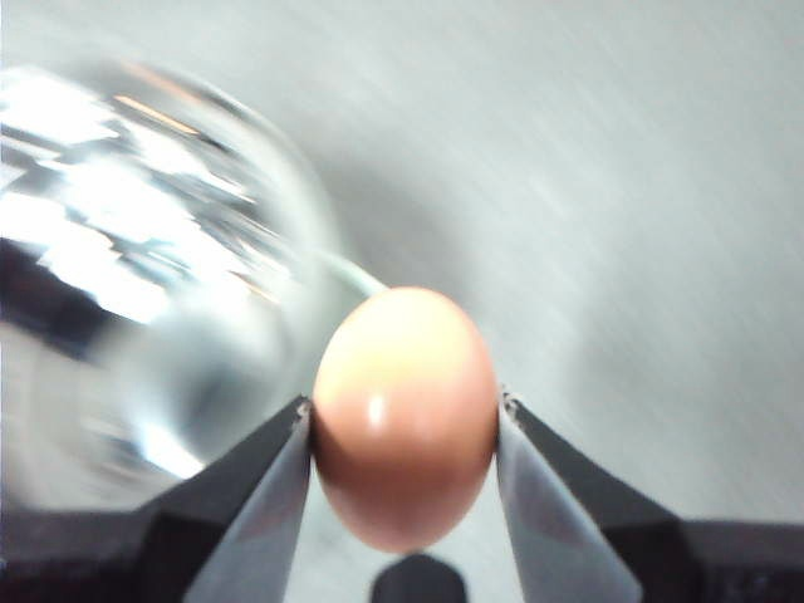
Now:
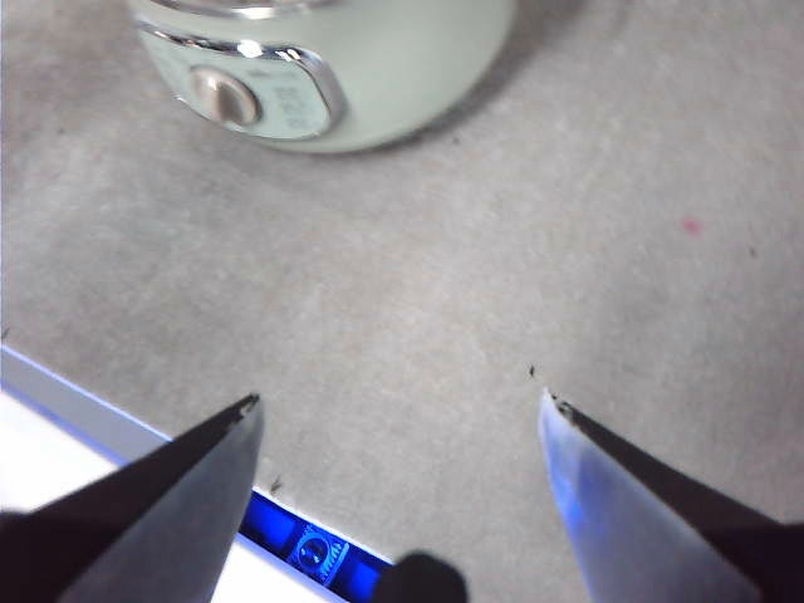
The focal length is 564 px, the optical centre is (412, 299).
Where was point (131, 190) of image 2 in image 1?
out of view
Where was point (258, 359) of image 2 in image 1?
out of view
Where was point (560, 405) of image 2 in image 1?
on the gripper
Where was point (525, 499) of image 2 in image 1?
out of view
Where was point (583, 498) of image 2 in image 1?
on the gripper
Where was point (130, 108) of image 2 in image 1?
out of view
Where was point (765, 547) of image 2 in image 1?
on the gripper
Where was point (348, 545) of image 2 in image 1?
out of view
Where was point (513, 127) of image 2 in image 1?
hidden
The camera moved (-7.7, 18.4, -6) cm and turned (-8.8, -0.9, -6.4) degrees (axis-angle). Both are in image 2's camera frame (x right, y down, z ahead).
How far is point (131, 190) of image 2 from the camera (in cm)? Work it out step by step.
Same point in image 1: out of view, so can't triangulate
Depth by eye ≈ 40.4 cm
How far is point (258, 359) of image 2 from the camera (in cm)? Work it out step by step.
Same point in image 1: out of view, so can't triangulate
Depth by eye ≈ 35.2 cm
